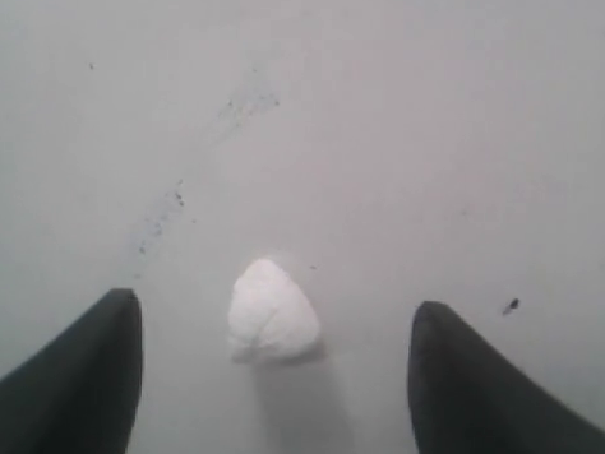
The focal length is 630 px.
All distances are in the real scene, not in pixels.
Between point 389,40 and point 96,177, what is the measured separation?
9.0 centimetres

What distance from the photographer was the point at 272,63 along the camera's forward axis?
0.17 metres

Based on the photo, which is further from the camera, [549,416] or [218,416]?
[218,416]

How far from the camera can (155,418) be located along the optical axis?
0.619 ft

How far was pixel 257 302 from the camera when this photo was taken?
6.94 inches

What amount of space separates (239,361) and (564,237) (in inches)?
3.69

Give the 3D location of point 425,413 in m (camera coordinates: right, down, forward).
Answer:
(0.021, 0.032, 0.111)

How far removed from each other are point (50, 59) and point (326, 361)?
11.5cm

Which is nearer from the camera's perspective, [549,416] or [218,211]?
[549,416]

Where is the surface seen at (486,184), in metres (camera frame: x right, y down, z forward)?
(0.048, -0.011, 0.165)

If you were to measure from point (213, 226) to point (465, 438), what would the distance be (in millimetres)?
99

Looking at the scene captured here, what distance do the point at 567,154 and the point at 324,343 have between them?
8.1cm

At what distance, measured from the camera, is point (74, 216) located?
0.593ft

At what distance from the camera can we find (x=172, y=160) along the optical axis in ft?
0.57

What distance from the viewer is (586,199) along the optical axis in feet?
0.54

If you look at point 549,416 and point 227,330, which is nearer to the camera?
point 549,416

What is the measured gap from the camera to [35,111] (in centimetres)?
17.6

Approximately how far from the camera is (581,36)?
0.15 m

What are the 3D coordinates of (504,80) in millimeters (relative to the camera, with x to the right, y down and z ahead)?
(51, -37, 160)

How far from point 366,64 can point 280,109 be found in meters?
0.03

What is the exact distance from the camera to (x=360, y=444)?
0.598 feet
